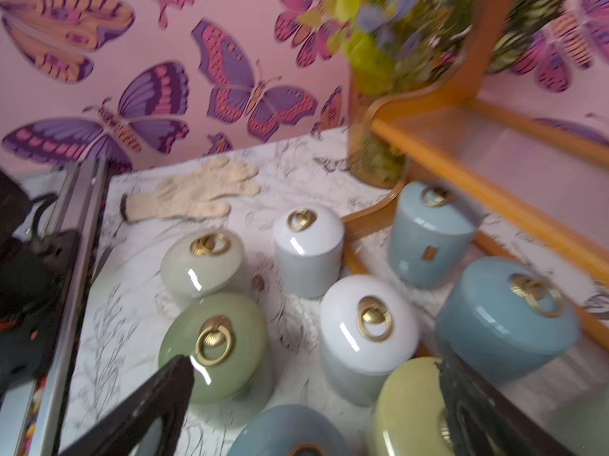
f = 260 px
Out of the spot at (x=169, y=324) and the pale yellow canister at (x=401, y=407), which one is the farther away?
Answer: spot at (x=169, y=324)
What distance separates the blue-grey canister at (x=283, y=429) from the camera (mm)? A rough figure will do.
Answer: 142
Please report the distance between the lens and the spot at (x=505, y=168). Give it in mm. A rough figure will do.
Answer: 214
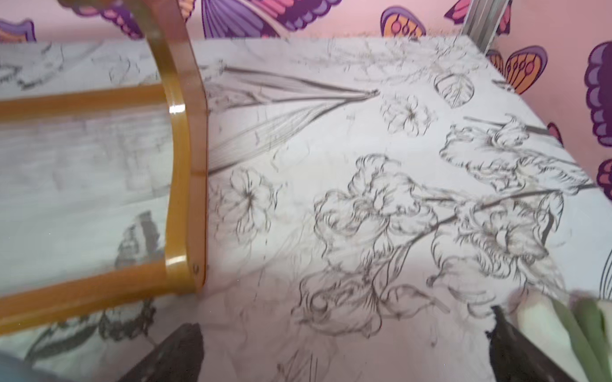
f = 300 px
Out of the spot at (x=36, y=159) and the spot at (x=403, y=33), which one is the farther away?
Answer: spot at (x=403, y=33)
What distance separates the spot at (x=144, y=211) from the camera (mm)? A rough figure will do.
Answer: 231
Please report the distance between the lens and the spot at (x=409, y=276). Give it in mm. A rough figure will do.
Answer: 193
